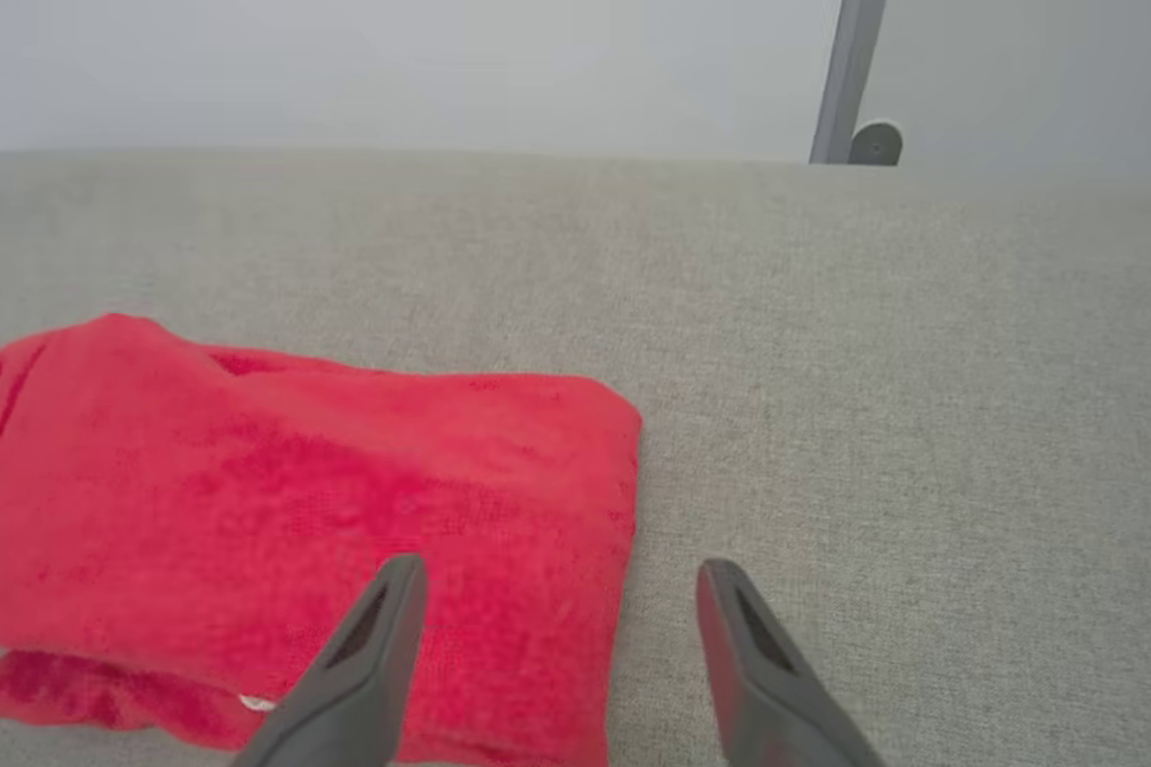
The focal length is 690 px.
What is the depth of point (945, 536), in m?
0.229
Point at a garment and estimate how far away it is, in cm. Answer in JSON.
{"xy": [262, 528], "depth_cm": 19.9}
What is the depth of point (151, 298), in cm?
33.3
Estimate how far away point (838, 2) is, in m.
0.499
